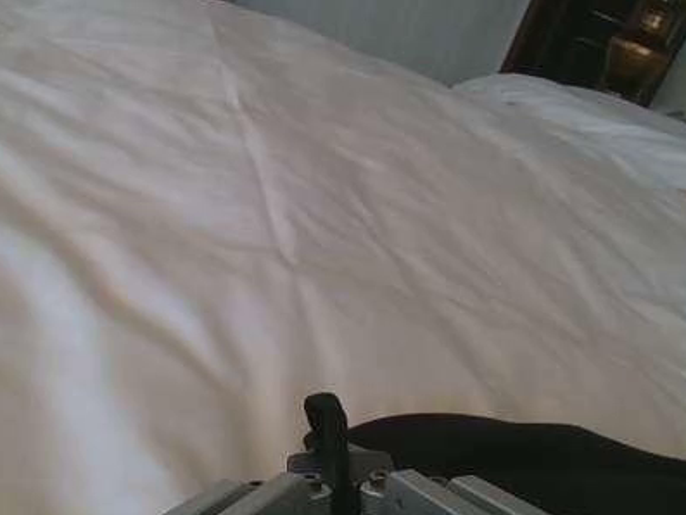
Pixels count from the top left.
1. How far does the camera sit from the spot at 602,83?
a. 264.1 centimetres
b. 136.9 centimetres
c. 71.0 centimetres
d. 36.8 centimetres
a
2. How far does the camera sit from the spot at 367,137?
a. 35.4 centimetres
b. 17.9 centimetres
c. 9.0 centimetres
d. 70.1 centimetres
d
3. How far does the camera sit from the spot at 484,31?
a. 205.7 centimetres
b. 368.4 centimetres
b
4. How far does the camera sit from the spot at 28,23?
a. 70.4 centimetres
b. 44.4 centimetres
a
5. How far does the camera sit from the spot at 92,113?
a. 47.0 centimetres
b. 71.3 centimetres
a
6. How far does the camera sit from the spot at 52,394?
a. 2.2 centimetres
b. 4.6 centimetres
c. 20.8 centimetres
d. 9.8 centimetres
c
